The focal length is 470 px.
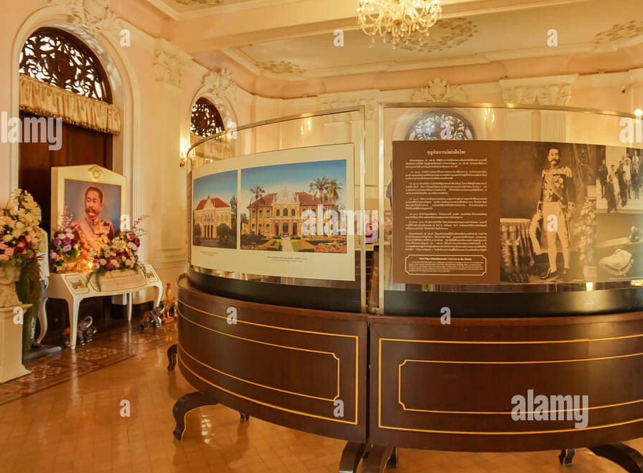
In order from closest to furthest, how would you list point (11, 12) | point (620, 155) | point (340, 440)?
1. point (620, 155)
2. point (340, 440)
3. point (11, 12)

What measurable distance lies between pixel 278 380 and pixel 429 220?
125 cm

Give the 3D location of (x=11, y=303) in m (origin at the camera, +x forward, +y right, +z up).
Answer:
(4.66, -3.00, -0.66)

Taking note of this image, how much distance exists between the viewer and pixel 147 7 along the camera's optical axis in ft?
24.7

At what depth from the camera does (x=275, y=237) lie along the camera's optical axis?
111 inches

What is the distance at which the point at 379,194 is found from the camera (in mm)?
2524

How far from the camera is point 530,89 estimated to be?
31.4ft

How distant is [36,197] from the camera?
6.23 m

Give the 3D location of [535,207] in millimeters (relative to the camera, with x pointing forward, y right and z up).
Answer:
(2433, 1125, 150)

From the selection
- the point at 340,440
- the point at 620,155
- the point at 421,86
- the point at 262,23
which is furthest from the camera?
the point at 421,86

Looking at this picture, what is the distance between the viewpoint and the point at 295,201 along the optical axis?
275cm

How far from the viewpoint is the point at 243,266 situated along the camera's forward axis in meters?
3.02

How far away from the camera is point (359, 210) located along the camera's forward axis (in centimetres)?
256

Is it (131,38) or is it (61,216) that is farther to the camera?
(131,38)

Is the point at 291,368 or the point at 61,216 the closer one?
the point at 291,368

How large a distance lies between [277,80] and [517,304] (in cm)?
975

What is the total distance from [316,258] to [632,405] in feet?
6.27

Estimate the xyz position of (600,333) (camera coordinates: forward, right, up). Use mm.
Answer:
(2384, 1465, -507)

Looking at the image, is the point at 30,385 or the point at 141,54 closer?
the point at 30,385

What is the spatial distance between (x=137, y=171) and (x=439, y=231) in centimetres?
619

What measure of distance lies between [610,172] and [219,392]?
105 inches

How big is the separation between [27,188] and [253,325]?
4.79 metres

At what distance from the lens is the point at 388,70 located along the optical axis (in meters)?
10.5
